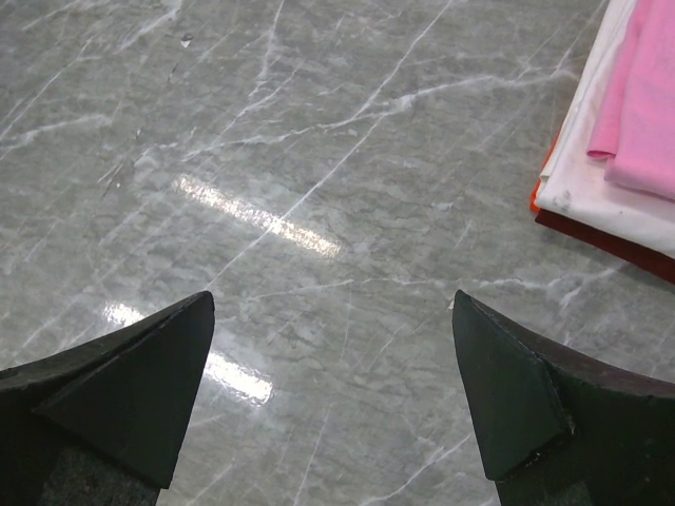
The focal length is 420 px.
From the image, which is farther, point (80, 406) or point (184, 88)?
point (184, 88)

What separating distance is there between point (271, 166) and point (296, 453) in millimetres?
246

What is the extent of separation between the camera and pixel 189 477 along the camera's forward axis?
337 millimetres

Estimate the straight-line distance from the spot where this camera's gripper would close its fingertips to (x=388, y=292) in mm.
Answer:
199

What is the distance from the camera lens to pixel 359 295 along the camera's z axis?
0.35 m

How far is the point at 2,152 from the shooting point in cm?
42.1

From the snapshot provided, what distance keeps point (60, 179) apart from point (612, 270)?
507 mm

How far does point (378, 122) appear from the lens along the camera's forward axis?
373 millimetres

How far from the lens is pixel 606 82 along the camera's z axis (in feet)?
0.95

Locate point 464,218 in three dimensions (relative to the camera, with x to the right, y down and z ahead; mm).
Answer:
(99, -27, 347)

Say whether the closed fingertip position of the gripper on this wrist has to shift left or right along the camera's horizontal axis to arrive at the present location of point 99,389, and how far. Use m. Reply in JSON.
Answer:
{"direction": "left", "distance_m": 0.044}

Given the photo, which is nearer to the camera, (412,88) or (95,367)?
(95,367)

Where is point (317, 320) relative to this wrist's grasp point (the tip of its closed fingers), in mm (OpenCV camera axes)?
(-18, 40, 197)

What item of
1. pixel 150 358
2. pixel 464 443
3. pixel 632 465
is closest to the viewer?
pixel 632 465

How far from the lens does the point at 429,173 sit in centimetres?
35.8

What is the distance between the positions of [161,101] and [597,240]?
1.354 feet

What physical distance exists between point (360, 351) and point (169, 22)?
0.38 metres

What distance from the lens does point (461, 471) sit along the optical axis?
1.021 feet

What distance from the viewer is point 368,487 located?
318 mm

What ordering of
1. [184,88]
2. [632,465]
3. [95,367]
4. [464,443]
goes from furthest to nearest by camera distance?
[184,88]
[464,443]
[95,367]
[632,465]

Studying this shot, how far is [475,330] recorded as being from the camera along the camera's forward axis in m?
0.12

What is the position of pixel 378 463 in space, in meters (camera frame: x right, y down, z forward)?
(0.025, 0.165, 0.320)

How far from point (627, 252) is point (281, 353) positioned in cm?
28.3

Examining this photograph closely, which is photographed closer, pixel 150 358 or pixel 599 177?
pixel 150 358

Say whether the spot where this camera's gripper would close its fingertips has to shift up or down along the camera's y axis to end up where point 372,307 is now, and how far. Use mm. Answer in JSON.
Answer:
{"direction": "down", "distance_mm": 28}

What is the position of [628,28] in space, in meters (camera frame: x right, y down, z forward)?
(0.199, -0.156, 0.289)

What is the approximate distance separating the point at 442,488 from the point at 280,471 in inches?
4.99
